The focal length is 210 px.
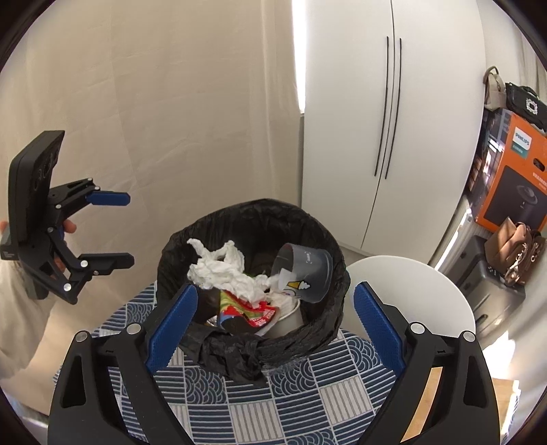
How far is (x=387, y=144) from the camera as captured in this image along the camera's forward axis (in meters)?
0.923

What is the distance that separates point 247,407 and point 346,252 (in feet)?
4.465

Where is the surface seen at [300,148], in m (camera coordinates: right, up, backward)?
(0.172, 0.491, -1.246)

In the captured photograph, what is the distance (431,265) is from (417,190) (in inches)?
19.94

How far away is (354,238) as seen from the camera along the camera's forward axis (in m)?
1.396

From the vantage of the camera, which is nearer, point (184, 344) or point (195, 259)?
point (184, 344)

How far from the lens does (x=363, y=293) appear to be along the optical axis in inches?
3.97

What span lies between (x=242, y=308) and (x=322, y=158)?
115.0 cm

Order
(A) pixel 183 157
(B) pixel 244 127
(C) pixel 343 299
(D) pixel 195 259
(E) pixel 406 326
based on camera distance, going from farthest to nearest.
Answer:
(B) pixel 244 127
(A) pixel 183 157
(D) pixel 195 259
(C) pixel 343 299
(E) pixel 406 326

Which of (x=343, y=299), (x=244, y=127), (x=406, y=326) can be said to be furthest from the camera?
(x=244, y=127)

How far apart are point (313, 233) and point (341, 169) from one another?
3.266ft

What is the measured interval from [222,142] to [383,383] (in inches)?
33.12

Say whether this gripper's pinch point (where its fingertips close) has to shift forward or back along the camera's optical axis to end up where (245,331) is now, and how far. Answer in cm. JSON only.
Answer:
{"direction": "forward", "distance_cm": 7.6}

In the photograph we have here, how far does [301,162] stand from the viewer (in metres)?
1.326

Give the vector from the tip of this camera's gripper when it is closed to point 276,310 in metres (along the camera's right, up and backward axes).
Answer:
(0.003, -0.071, -0.128)

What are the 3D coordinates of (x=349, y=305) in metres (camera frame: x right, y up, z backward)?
(0.169, -0.173, -0.422)

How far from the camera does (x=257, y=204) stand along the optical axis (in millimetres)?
340

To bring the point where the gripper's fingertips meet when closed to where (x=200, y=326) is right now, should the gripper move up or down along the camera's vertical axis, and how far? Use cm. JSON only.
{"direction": "down", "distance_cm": 5.8}

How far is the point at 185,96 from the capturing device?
20.28 inches

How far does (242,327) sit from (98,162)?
0.525 meters

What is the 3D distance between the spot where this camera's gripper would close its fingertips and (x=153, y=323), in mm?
76

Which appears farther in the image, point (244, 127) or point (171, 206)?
point (244, 127)

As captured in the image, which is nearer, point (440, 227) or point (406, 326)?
point (406, 326)

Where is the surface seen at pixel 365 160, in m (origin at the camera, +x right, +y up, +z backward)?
(0.518, 0.372, -1.048)

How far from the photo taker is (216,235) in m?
0.341

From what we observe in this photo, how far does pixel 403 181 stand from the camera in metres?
0.971

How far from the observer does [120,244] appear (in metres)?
0.514
